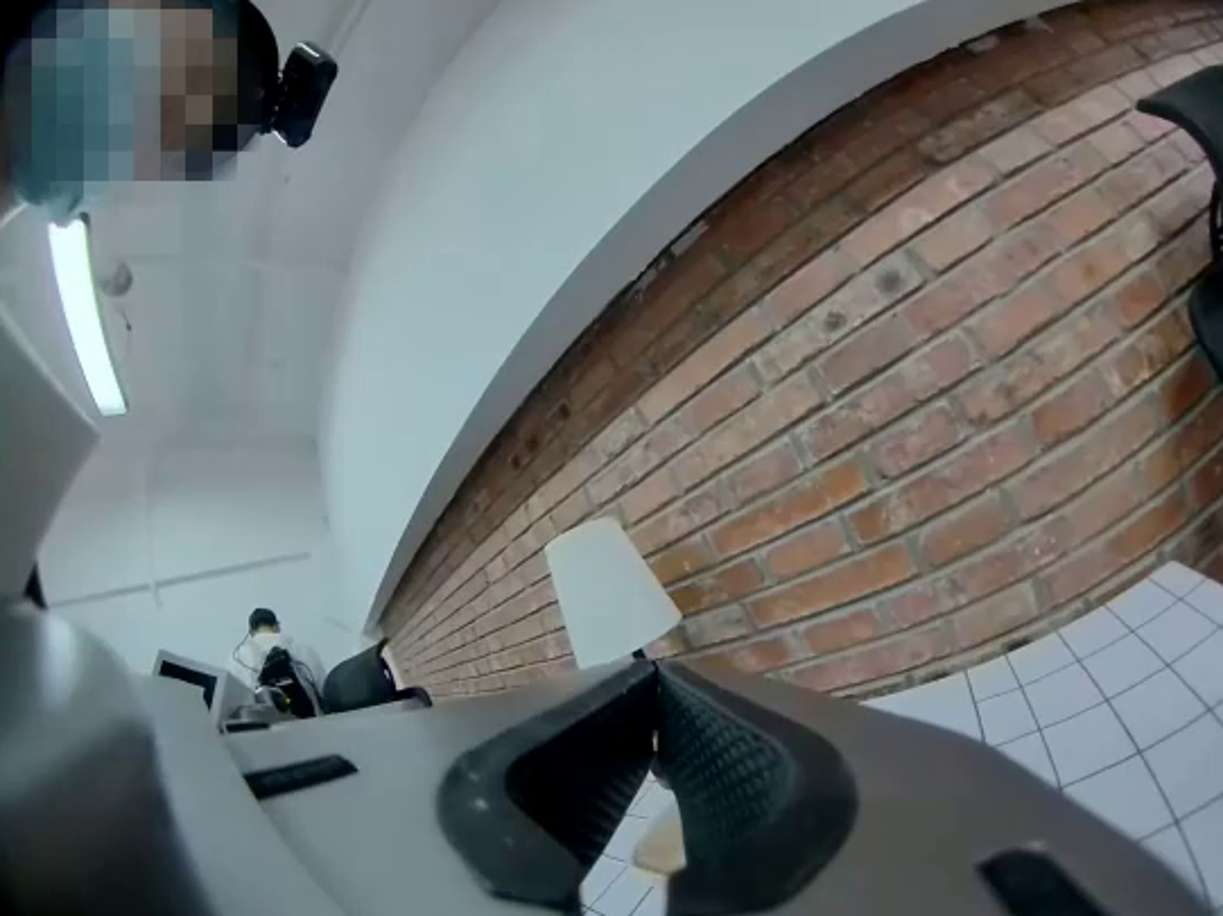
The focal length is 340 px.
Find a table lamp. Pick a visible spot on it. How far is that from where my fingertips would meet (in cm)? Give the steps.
Where the fingertips would meet: at (632, 661), depth ≈ 10.7 cm
Table lamp: at (613, 600), depth ≈ 41.5 cm
Forward = object depth − fingertip depth = 41.5 − 10.7 = 30.8 cm
Right of the fingertips ≈ -4.2 cm
Down from the fingertips ≈ 7.2 cm
Distance = √(forward² + right² + down²) = √(30.8² + (-4.2)² + 7.2²) = 31.9 cm
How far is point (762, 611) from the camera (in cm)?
46.7
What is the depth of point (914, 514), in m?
0.346
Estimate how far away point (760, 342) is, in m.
0.423
